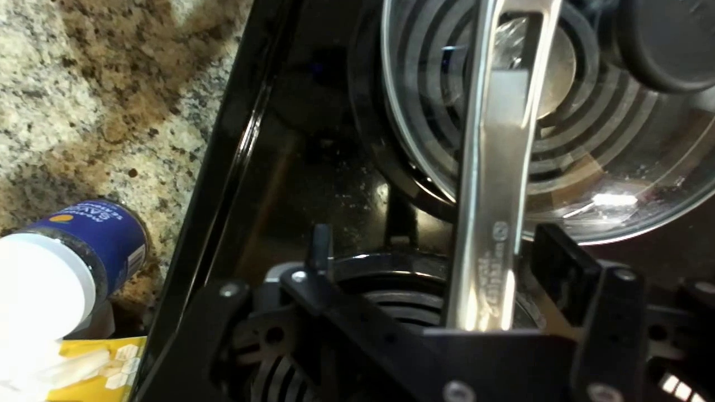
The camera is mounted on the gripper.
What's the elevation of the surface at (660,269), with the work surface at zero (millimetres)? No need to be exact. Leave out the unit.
51

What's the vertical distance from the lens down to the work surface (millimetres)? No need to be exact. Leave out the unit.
291

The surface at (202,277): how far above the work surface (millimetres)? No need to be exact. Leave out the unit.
59

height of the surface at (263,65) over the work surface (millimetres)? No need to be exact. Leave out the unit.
61

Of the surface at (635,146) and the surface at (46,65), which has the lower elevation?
surface at (46,65)

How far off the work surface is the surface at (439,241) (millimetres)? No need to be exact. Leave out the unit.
52

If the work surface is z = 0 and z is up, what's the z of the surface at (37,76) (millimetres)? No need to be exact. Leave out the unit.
0

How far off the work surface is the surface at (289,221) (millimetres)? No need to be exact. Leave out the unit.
54

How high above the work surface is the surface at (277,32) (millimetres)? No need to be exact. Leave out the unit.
61

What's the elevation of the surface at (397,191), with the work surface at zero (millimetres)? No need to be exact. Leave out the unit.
54

